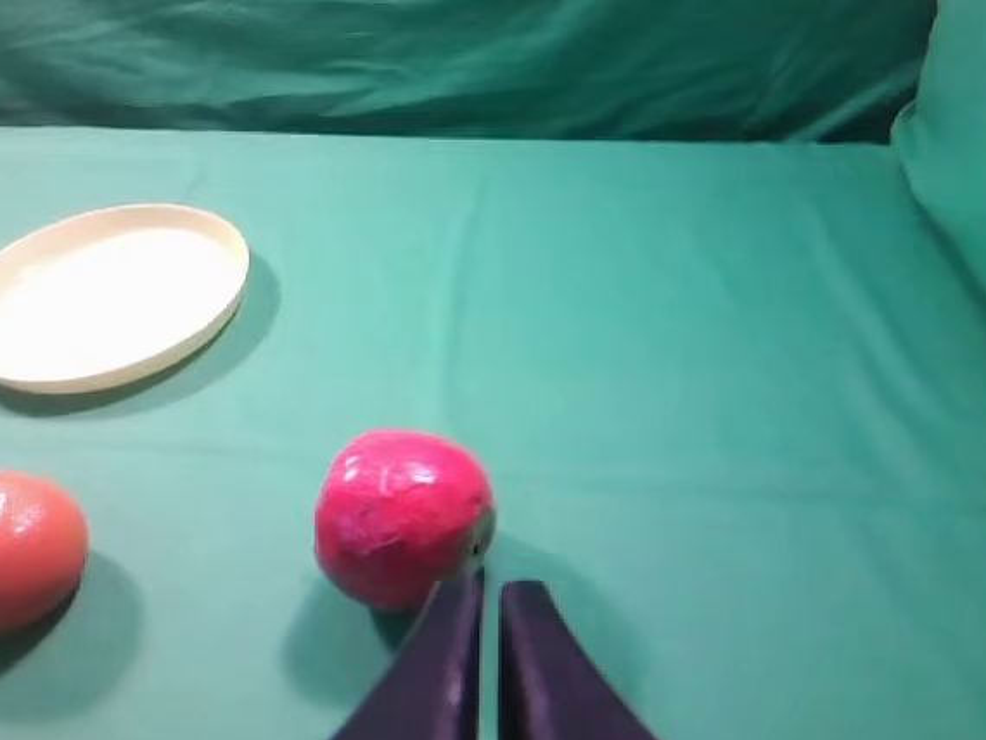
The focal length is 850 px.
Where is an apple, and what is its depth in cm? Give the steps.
Location: (405, 510)
Opposite edges: (332, 581), (464, 449)
Apparent size = √((464 − 332)² + (581 − 449)²) = 187 px
True size ≈ 8.0 cm
Depth = focal length × true size / apparent size = 850 × 8.0 / 187 = 36.4 cm
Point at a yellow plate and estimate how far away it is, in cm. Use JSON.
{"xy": [97, 301], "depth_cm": 57.3}
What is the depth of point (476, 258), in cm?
58.7
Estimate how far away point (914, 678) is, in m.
0.356
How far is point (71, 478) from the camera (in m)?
0.468
